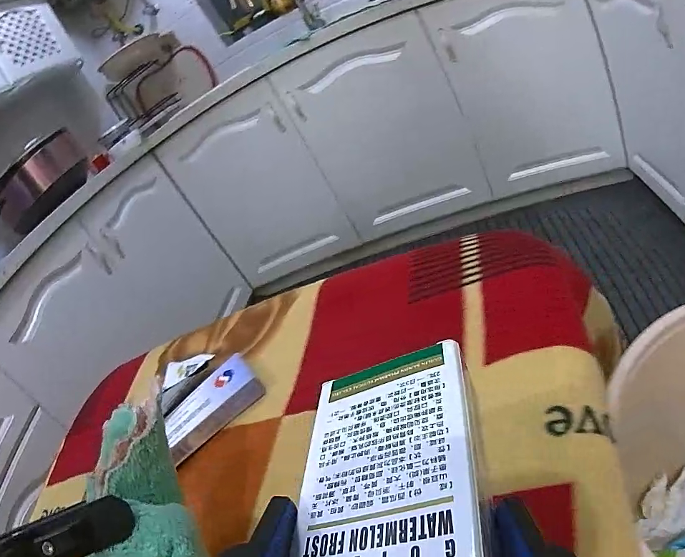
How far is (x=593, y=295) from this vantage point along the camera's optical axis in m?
0.383

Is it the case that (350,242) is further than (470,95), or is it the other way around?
(350,242)

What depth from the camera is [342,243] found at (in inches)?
59.81

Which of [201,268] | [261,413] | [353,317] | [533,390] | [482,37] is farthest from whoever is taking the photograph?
[201,268]

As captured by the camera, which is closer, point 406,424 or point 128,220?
point 406,424

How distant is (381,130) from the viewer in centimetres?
128.0

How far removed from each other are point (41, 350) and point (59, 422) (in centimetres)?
15.8

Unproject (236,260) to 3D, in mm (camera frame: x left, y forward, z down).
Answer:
(387, 1604, -78)

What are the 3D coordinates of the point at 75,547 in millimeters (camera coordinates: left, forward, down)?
(106, 122, 91)

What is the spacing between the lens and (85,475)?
380 millimetres

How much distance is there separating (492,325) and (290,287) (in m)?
1.407

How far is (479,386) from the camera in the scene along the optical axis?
227mm

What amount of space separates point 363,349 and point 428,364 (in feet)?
0.579

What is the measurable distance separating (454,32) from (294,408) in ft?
3.816

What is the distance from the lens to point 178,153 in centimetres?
136.8

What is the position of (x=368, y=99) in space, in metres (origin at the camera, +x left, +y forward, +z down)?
(-0.062, 1.228, -0.532)

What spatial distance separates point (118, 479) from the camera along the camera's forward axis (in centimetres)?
16.0

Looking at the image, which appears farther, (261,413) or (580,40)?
(580,40)

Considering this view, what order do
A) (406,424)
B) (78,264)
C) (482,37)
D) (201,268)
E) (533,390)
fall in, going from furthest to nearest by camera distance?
1. (201,268)
2. (482,37)
3. (78,264)
4. (533,390)
5. (406,424)

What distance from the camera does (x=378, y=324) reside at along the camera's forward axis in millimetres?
317

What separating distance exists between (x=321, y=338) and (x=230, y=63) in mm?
1739

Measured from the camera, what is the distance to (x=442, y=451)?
3.92 inches

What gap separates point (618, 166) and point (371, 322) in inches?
50.80
